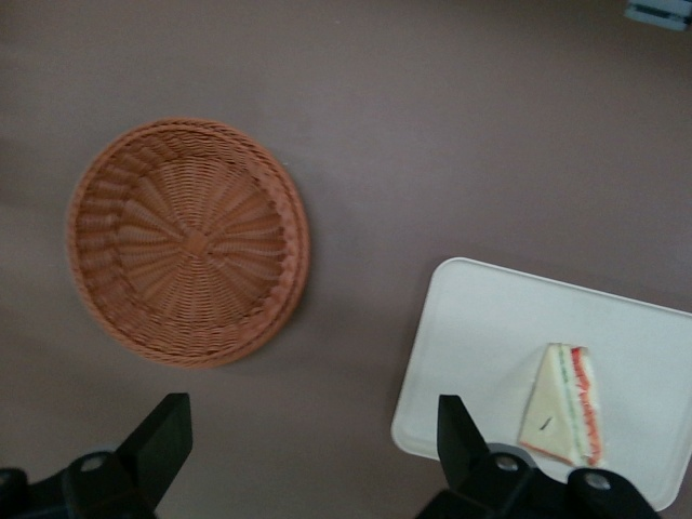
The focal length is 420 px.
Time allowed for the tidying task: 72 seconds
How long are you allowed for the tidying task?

72 seconds

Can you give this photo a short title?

Workspace Seen From Above

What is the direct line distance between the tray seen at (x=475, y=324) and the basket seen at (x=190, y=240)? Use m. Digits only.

0.376

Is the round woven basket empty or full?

Empty

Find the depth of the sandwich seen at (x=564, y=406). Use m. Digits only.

0.539

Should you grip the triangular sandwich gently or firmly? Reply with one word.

Gently

